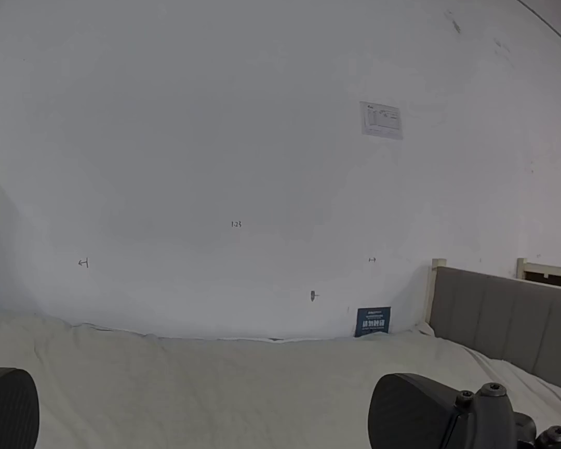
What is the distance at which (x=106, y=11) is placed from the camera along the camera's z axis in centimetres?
104.9

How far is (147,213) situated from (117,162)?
25.7 centimetres

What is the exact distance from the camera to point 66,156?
3.356 ft

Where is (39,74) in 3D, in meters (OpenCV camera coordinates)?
(-1.125, -0.767, 0.980)

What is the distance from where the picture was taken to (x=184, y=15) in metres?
1.135

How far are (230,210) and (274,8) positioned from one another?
103.6 cm

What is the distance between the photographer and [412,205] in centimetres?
135.3

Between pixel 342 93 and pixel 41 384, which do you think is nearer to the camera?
pixel 41 384

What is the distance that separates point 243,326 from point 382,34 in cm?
161.2

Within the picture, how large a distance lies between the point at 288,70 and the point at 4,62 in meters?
1.505

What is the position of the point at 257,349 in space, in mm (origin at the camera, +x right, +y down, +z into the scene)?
(-69, 456, 1023)

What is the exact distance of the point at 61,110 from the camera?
3.325 feet

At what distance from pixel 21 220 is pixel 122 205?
1.725ft

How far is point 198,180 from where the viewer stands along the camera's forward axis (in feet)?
3.762

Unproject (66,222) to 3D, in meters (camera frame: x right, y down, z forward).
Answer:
(-0.896, -0.012, 1.022)

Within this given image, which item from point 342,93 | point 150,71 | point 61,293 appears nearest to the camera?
point 61,293

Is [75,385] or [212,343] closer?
[75,385]

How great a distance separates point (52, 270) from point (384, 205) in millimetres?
1510

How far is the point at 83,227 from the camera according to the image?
3.411 ft

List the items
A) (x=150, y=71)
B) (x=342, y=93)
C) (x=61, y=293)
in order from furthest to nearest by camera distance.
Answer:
1. (x=342, y=93)
2. (x=150, y=71)
3. (x=61, y=293)

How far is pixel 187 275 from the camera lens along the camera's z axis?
1.126m

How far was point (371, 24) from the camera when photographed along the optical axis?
1.340 meters
